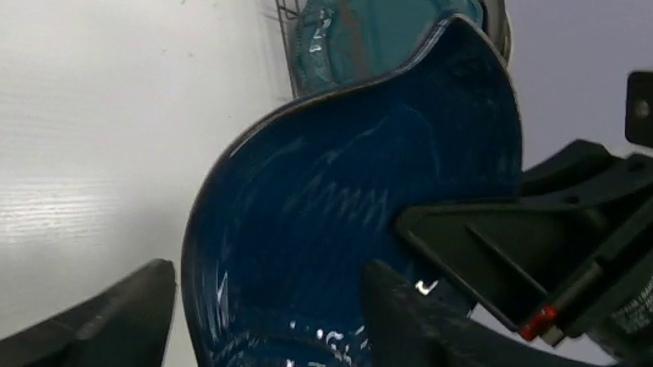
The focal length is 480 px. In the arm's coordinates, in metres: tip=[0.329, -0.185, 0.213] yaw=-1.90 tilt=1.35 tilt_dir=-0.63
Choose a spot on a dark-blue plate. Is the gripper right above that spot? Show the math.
Dark-blue plate: pixel (297, 206)
Going straight down, the gripper lands at: (221, 269)
Offset right in the image ≈ 0.021 m
Offset up in the image ≈ 0.025 m
Image right, in the arm's axes = (cos(yaw), sin(yaw)) = (cos(-1.90), sin(-1.90)) = (-0.323, -0.946)
Image up, in the arm's axes = (-sin(yaw), cos(yaw)) = (0.946, -0.323)
Move = offset right * image right + offset up * image up = 0.021 * (-0.323, -0.946) + 0.025 * (0.946, -0.323) = (0.017, -0.028) m
New position = tip + move = (0.329, -0.185) + (0.017, -0.028) = (0.346, -0.213) m
Distance to move = sqrt(0.017^2 + (-0.028)^2) = 0.033 m
Lined up (within 0.02 m)? 0.033 >= 0.02, so no
